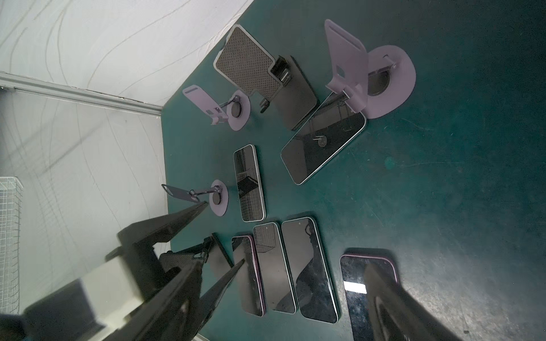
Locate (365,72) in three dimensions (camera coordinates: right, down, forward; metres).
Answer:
(0.078, -0.081, 0.180)

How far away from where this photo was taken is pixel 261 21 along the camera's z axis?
0.400 metres

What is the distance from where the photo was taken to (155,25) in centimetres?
44.5

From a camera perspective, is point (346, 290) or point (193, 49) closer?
point (346, 290)

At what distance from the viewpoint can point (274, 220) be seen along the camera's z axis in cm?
36.4

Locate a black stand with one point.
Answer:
[248,64]

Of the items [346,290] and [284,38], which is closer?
[346,290]

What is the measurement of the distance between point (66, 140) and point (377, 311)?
2.832 feet

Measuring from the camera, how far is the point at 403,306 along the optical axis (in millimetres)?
64

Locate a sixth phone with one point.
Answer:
(323, 141)

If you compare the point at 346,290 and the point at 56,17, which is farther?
the point at 56,17

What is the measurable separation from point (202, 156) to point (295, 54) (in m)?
0.364

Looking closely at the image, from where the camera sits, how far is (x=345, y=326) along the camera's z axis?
27.4cm

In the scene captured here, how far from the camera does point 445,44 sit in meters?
0.209

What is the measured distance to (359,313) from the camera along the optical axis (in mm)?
257

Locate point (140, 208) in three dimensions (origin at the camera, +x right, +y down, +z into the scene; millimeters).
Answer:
(-502, 145, 673)

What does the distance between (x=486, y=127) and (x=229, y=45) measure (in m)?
0.303

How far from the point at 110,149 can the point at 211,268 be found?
0.529 meters

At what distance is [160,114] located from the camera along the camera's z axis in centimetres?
77.7
